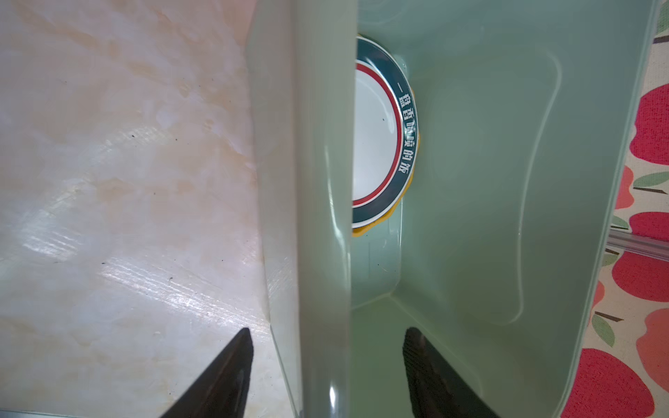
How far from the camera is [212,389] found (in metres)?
0.06

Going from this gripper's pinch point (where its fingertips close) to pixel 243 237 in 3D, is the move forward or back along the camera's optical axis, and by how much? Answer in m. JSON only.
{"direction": "forward", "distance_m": 0.148}

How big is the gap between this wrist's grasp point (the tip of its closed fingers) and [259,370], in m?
0.25

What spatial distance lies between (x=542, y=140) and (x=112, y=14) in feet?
1.14

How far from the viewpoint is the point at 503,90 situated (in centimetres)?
21.1

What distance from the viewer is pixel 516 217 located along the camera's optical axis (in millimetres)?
221

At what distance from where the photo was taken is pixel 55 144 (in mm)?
163

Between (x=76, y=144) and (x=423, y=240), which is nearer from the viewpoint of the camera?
(x=76, y=144)

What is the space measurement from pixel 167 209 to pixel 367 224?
198 mm

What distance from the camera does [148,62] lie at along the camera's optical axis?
179 mm

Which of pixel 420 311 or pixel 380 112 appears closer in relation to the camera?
pixel 380 112

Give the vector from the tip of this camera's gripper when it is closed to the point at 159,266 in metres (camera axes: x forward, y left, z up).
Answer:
(0.110, 0.148, 0.000)

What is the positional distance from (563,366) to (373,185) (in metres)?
0.22

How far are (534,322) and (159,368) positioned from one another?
1.171 ft

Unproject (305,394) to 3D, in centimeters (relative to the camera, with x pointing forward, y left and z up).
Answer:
(8.3, 0.8, -6.3)

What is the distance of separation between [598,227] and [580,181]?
3.5 centimetres

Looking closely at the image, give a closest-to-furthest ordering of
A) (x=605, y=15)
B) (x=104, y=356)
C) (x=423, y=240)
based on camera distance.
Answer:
(x=605, y=15), (x=104, y=356), (x=423, y=240)

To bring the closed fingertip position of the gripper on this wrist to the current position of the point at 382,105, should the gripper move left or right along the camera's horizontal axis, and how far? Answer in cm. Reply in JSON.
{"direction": "right", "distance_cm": 5.6}

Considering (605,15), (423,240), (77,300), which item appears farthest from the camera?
(423,240)

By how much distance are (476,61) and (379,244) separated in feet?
0.70

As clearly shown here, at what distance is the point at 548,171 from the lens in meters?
0.20

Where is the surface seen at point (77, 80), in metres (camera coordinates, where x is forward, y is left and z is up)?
(0.163, 0.176, 0.081)

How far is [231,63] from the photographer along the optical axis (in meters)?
0.20

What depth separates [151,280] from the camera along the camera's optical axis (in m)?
0.20

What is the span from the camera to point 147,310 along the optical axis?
0.21m

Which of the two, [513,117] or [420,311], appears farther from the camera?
[420,311]

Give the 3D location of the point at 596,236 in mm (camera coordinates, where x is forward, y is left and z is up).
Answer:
(180, -205, -23)
